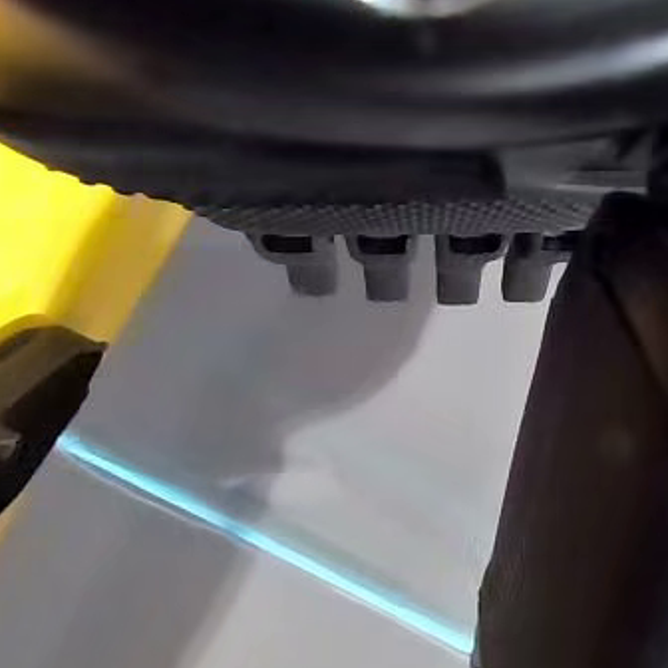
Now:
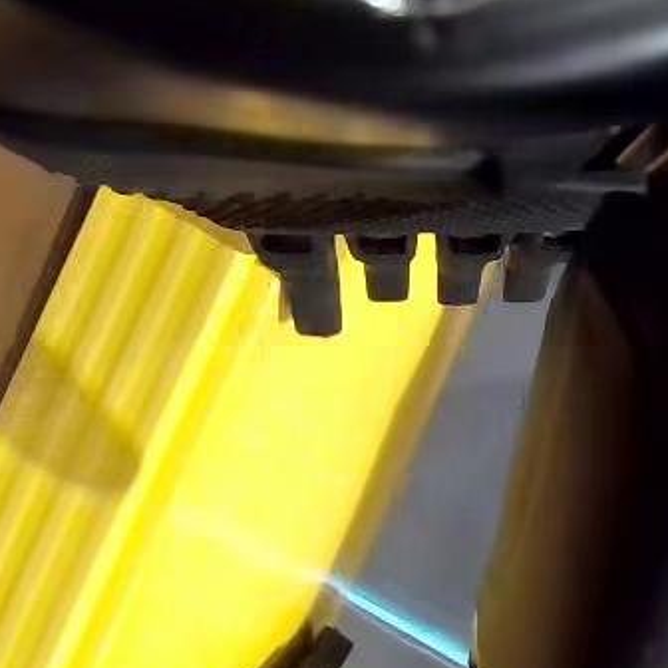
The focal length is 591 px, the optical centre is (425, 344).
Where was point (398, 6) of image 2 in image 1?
moved
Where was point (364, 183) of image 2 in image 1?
on the gripper
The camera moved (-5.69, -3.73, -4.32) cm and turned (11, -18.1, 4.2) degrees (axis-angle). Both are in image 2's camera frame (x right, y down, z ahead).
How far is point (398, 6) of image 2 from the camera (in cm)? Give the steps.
Match in image 1: it moved, so can't triangulate
Estimated depth ≈ 4.4 cm
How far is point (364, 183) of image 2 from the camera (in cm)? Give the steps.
Match in image 1: it moves with the camera, so can't triangulate
Estimated depth ≈ 6.2 cm
